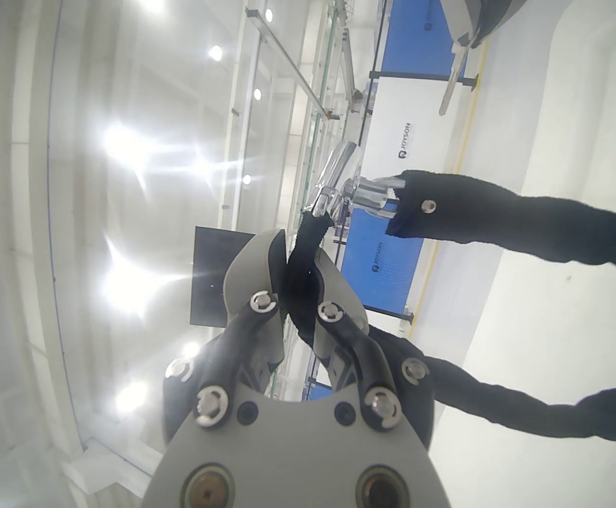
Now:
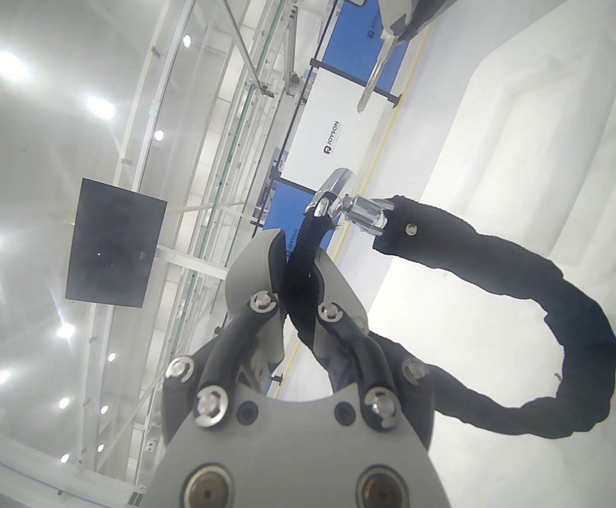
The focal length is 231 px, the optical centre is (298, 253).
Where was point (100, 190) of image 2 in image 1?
[209, 233]
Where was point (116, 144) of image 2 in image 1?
[215, 195]
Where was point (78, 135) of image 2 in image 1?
[188, 193]
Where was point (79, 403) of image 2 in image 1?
hidden
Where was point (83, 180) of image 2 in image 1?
[196, 227]
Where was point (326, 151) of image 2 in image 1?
[401, 156]
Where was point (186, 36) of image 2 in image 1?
[256, 90]
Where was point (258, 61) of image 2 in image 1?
[320, 91]
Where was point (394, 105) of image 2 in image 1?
[472, 88]
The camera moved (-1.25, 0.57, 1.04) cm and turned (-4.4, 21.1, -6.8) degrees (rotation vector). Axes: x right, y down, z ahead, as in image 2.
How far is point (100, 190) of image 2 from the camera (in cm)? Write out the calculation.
Same point in image 1: (209, 233)
Lens distortion: too large to triangulate
Depth by eye: about 256.0 cm
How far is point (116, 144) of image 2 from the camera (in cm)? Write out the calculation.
Same point in image 1: (215, 195)
Lens distortion: too large to triangulate
Depth by eye: about 344.6 cm
